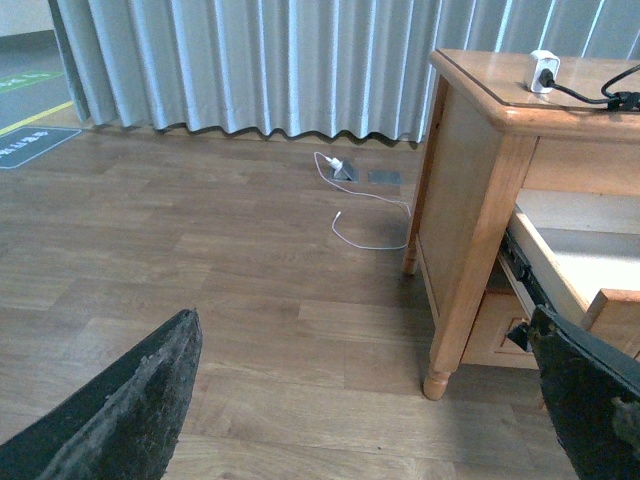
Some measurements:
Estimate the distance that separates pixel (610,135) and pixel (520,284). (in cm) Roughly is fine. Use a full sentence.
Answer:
The real-world distance between pixel (610,135) and pixel (520,284) is approximately 18 centimeters.
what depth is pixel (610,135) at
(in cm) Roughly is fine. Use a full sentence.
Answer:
From where the picture was taken, pixel (610,135) is about 40 centimeters away.
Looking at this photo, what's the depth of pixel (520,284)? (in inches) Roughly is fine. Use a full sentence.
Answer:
The estimated depth of pixel (520,284) from the camera is 18 inches.
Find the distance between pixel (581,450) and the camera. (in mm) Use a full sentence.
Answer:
Measured from the camera, pixel (581,450) is 80 millimeters away.
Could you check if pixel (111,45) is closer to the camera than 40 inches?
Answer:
no
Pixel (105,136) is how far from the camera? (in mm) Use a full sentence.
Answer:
Seen from the camera, pixel (105,136) lies at a depth of 1765 millimeters.
